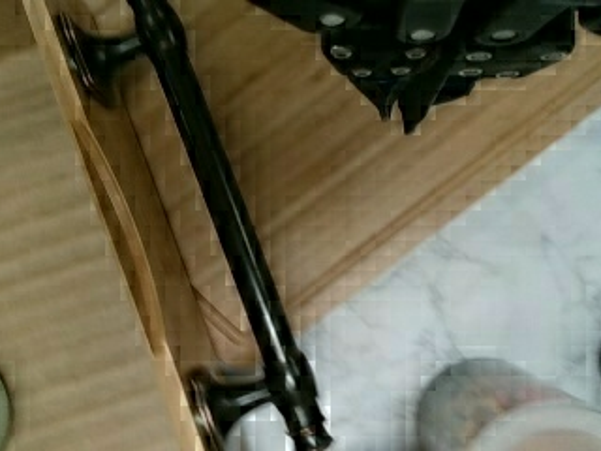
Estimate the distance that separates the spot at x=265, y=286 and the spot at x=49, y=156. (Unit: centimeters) 18.8 cm.
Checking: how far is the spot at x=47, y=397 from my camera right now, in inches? 15.5 in.
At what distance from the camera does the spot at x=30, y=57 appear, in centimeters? 40.3 cm.
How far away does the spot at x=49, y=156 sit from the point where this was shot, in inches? 15.8 in.
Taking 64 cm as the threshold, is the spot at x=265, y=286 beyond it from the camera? No.
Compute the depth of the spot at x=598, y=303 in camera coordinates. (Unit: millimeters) 415 mm.
